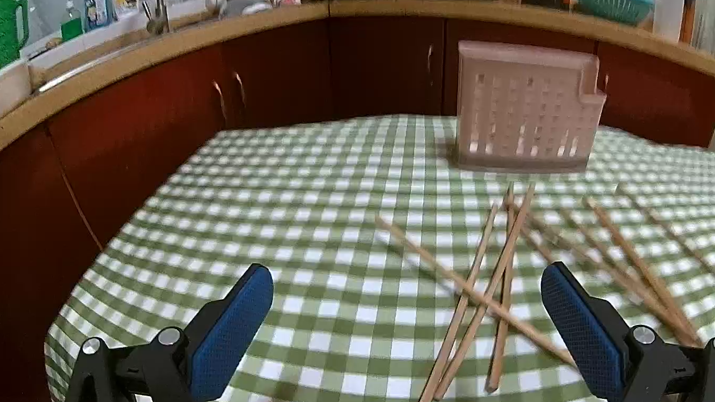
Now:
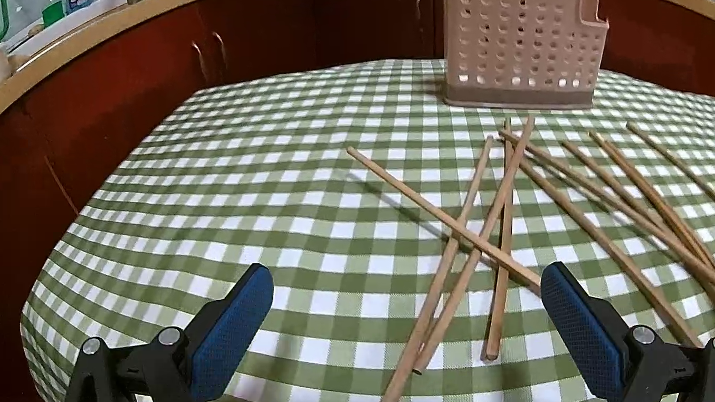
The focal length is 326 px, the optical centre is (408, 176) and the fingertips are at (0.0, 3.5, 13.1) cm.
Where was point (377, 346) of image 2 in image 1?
[404, 380]
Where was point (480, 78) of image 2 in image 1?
[489, 147]
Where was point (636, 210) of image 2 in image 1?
[617, 269]
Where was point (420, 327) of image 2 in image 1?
[438, 366]
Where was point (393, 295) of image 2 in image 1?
[416, 341]
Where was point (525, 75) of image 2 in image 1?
[528, 145]
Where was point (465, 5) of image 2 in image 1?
[479, 82]
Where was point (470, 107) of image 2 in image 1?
[478, 171]
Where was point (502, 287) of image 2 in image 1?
[502, 336]
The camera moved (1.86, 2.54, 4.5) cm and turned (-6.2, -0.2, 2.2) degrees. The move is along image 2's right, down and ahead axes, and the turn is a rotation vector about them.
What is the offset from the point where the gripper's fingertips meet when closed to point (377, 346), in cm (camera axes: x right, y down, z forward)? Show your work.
Same point in image 1: (404, 380)
Lens distortion: too large to triangulate
Estimated depth ≈ 14.8 cm
Right of the camera ≈ -1.6 cm
Down from the camera ≈ 8.6 cm
From the fingertips = (right, down, depth) − fingertips = (-1.6, 8.6, 14.8) − (0.0, 3.5, 13.1) = (-1.6, 5.1, 1.7) cm
Between the fingers? no
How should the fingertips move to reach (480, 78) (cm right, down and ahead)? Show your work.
Same point in image 1: (489, 147)
Lens distortion: too large to triangulate
Estimated depth ≈ 32.8 cm
Right of the camera ≈ 7.7 cm
Down from the camera ≈ -10.3 cm
From the fingertips = (right, down, depth) − fingertips = (7.7, -10.3, 32.8) − (0.0, 3.5, 13.1) = (7.7, -13.8, 19.7) cm
Between the fingers? no
